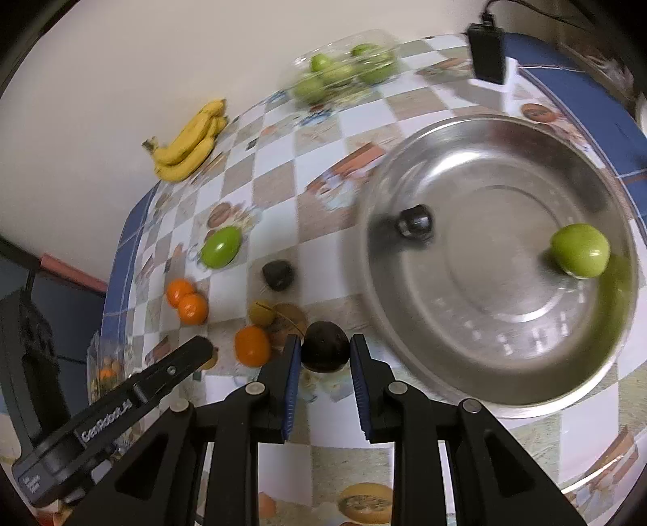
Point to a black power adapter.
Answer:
(487, 53)

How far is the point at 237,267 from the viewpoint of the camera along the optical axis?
0.267 m

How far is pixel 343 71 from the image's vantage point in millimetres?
241

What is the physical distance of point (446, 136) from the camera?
16.8cm

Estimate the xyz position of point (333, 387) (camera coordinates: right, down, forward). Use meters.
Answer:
(0.009, 0.083, 0.177)

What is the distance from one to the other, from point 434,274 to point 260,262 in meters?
0.169

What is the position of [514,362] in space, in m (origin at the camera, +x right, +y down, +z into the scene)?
(0.128, 0.056, 0.122)

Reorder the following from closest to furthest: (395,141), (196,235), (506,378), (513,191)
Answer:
(506,378), (513,191), (395,141), (196,235)

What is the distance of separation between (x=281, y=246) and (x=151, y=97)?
0.490 meters

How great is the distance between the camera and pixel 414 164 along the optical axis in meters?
0.181

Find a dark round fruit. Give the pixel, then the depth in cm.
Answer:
(326,351), 11.8 cm

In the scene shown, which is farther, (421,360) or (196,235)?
(196,235)

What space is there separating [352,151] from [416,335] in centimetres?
19.7

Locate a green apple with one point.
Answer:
(581, 250)

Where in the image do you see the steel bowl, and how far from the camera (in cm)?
(497, 389), 10.8 cm

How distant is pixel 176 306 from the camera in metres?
0.266

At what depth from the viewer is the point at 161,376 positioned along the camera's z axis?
0.105 metres

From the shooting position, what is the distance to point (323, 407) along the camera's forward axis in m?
0.175

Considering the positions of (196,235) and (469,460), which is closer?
(469,460)

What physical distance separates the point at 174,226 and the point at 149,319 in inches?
6.61

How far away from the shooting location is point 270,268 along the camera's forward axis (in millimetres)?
214
